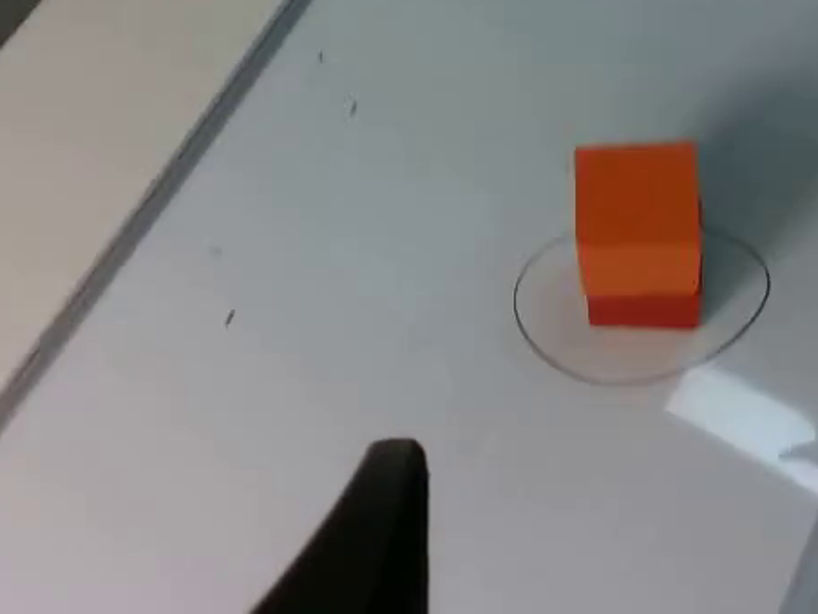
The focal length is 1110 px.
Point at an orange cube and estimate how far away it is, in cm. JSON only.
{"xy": [637, 192], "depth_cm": 44.3}
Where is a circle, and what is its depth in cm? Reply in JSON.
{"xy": [596, 355], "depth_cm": 51.5}
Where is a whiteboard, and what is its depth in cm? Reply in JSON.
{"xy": [339, 279], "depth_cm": 55.9}
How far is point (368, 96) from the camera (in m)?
0.612
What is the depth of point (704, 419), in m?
0.493
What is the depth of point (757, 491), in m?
0.475
